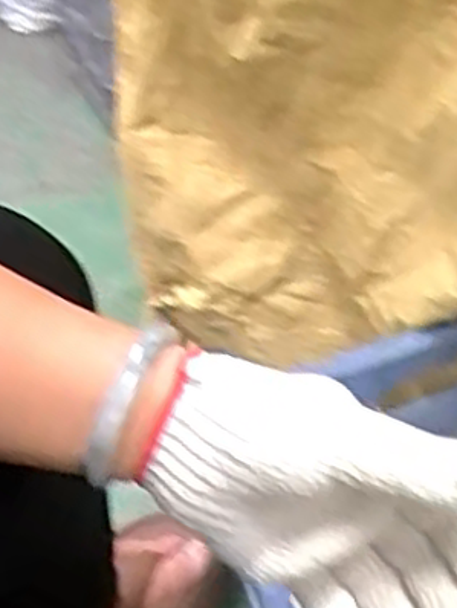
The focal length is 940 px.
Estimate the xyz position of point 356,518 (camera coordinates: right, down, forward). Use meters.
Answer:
(0.049, 0.082, 0.356)

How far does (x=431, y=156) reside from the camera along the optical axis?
1.813 ft

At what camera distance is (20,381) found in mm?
356

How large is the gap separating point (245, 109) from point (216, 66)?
0.121 feet

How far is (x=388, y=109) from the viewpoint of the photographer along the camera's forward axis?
571mm

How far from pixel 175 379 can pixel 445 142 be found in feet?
0.859

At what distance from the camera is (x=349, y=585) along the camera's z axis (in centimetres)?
38.6

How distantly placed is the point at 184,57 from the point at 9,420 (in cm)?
38.3

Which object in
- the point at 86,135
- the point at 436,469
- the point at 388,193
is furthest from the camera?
the point at 86,135

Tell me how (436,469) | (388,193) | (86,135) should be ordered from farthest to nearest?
(86,135) > (388,193) > (436,469)

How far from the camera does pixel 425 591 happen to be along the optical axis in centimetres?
37.1

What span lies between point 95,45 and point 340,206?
791 millimetres

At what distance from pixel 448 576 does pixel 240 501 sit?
93 millimetres

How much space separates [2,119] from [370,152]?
3.495ft

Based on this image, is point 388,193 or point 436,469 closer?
point 436,469

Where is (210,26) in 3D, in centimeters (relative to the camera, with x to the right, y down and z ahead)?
(-1.0, -17.4, 60.1)

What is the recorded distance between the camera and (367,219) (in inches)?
25.12

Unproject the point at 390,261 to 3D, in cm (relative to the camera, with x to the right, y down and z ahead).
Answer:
(11.2, -2.9, 63.9)

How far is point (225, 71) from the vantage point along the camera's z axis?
2.137 ft

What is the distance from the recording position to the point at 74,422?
0.352m

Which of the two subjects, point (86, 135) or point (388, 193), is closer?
point (388, 193)

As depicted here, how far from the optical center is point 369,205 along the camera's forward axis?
0.631m
